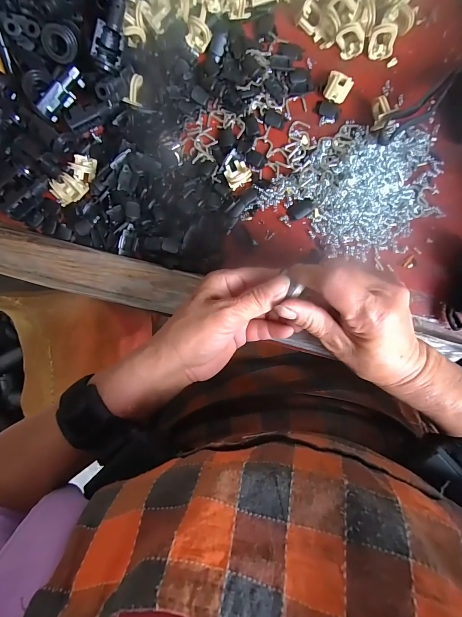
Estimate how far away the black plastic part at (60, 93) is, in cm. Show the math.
Endpoints: (81, 73), (41, 115)
Real size ≈ 5.3 cm
Size in pixels = √((81 - 41)² + (115 - 73)²) = 58 px
Focal length ≈ 320 px
Distance = focal length × real size / size in pixels = 320 × 5.3 / 58 = 29.2 cm
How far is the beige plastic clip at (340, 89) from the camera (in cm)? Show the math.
Endpoints: (343, 73), (329, 101)
Real size ≈ 2.8 cm
Size in pixels = √((343 - 329)² + (101 - 73)²) = 31 px
Distance = focal length × real size / size in pixels = 320 × 2.8 / 31 = 28.9 cm
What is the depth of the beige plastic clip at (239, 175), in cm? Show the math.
Endpoints: (227, 183), (250, 169)
Real size ≈ 2.5 cm
Size in pixels = √((250 - 227)² + (183 - 169)²) = 27 px
Distance = focal length × real size / size in pixels = 320 × 2.5 / 27 = 29.6 cm
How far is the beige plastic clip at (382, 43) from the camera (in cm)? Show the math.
Endpoints: (386, 22), (376, 60)
Real size ≈ 3.6 cm
Size in pixels = √((386 - 376)² + (60 - 22)²) = 39 px
Distance = focal length × real size / size in pixels = 320 × 3.6 / 39 = 29.5 cm
